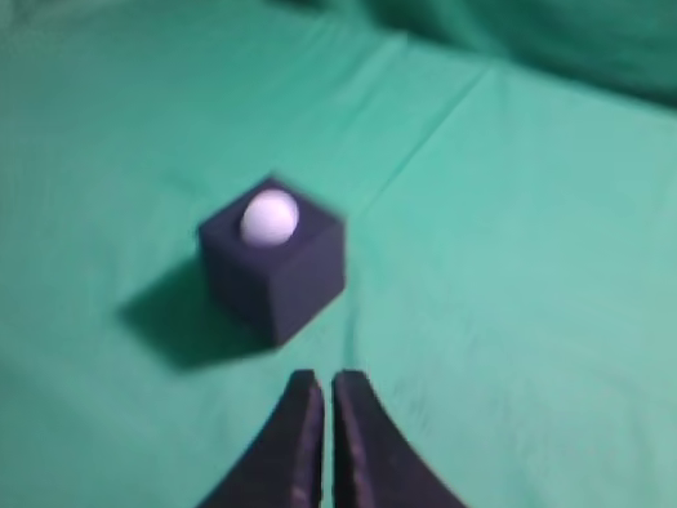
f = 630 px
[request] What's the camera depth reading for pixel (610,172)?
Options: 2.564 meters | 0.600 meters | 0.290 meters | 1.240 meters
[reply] 0.600 meters
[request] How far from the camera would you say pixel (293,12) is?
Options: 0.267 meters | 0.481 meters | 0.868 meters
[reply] 0.868 meters
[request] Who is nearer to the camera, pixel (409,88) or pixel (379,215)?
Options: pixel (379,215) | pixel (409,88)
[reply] pixel (379,215)
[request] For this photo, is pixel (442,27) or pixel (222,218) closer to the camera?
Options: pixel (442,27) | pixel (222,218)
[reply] pixel (222,218)
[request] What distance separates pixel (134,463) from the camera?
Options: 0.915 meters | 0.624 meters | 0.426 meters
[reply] 0.426 meters
